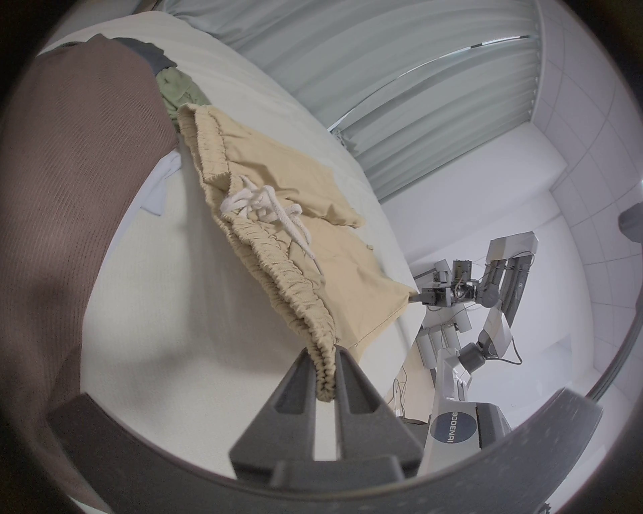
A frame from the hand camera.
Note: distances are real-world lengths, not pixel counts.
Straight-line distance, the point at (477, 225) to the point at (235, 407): 275 cm.
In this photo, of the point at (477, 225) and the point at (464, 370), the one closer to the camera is the point at (464, 370).
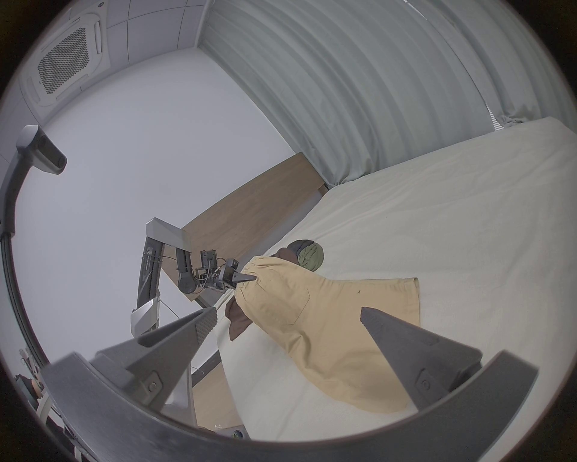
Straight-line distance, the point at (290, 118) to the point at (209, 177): 91 cm.
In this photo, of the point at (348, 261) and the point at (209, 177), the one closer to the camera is the point at (348, 261).
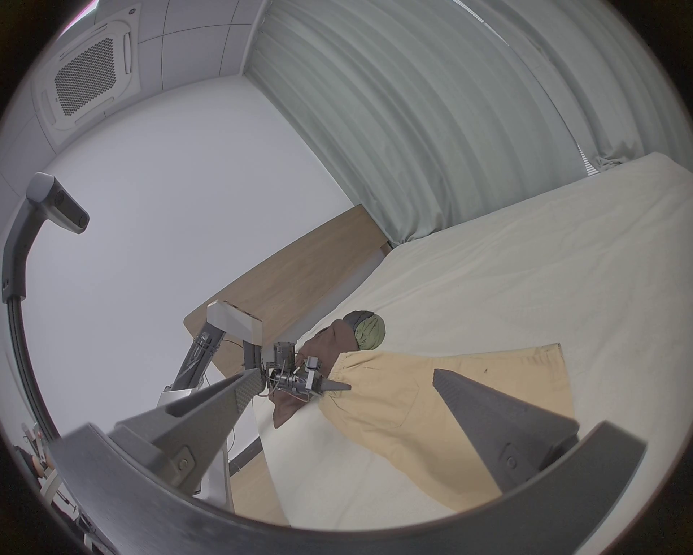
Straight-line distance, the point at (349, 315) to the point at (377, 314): 12 cm.
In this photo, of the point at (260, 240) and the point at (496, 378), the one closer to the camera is the point at (496, 378).
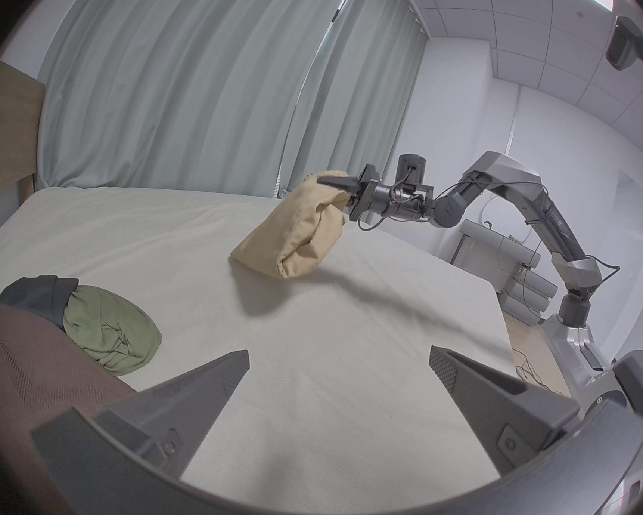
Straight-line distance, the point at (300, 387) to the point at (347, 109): 179 cm.
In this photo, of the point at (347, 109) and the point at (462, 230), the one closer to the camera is the point at (347, 109).
